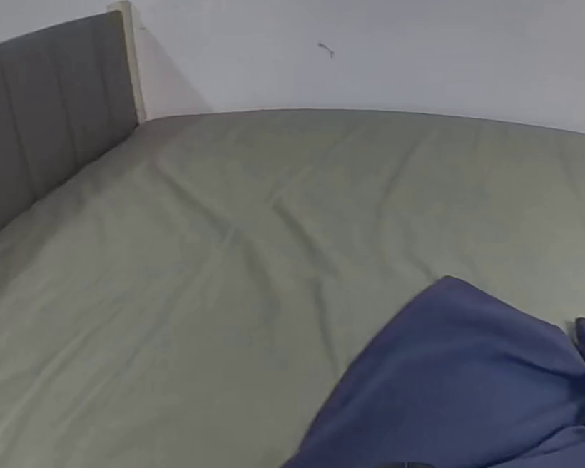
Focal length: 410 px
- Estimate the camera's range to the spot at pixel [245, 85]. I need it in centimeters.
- ~117.2cm.
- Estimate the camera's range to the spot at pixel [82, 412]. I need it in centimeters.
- ~34.4cm.
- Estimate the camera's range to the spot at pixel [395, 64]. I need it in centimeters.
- ~103.8cm.
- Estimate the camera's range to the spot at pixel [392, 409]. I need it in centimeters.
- ~30.2cm.
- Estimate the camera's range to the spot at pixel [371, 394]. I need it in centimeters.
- ~31.7cm.
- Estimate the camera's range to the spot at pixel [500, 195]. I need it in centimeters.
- ~61.9cm.
